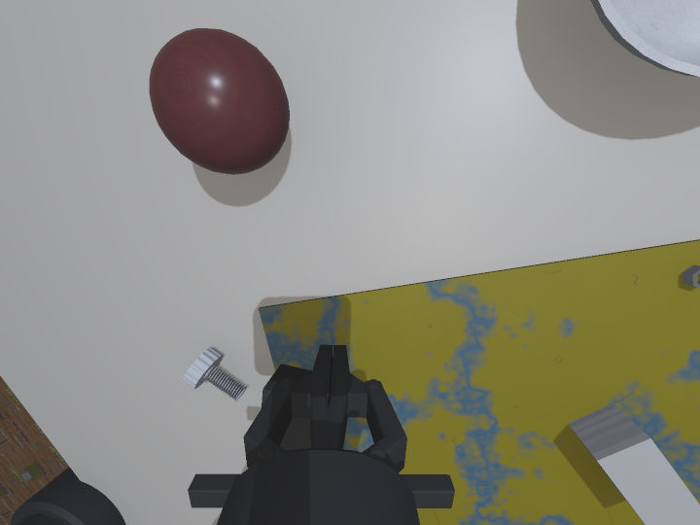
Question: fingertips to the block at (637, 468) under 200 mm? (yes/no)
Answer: yes

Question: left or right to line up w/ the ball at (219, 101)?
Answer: left

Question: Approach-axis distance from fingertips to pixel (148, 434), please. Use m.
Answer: 0.024

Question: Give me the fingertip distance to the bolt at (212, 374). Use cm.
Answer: 7.7

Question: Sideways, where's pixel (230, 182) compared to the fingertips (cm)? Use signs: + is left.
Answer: 5.9

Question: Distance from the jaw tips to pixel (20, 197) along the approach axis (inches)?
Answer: 2.2

